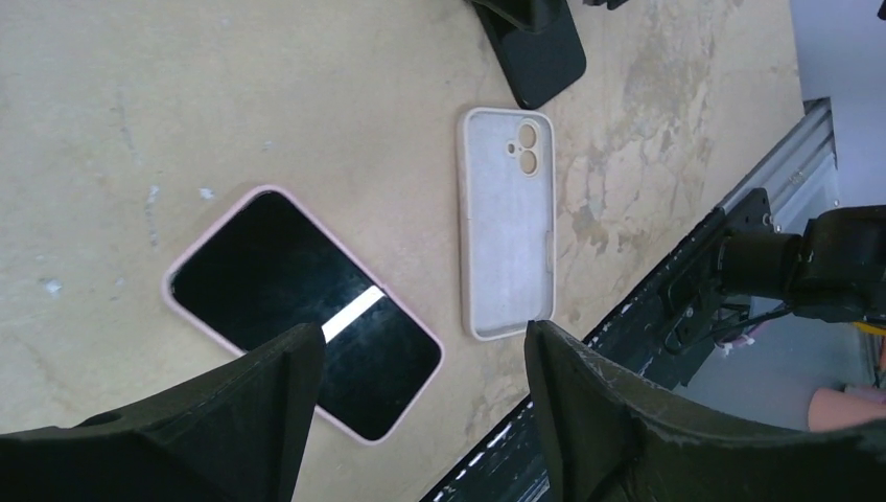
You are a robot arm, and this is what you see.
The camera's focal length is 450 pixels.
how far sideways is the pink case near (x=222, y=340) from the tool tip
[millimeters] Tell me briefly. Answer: 100 mm to the left.
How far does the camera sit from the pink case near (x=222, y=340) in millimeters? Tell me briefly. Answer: About 211 mm.
